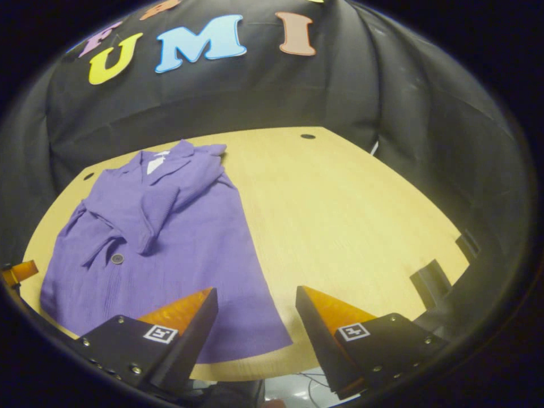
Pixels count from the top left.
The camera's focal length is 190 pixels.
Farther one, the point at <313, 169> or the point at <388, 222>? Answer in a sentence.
The point at <313, 169> lies farther out.
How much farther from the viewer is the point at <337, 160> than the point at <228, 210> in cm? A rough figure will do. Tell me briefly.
Approximately 16 cm.
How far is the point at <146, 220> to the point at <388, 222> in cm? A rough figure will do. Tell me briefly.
Just about 37 cm.
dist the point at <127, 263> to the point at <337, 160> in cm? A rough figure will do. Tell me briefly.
Straight line: 49 cm.
